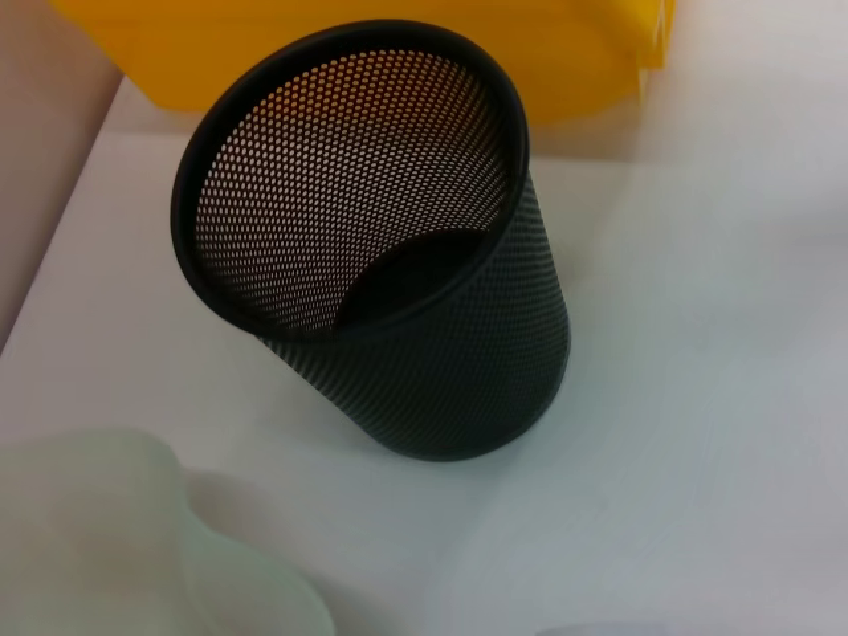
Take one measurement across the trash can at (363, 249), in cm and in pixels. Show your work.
Real size ≈ 12.2 cm
Edge pixels: (318, 35), (407, 455)
Size in the image = √((407 - 318)² + (455 - 35)²) = 429 px
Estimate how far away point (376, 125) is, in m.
0.228
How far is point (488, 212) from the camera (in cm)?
26.0
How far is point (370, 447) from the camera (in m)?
0.261
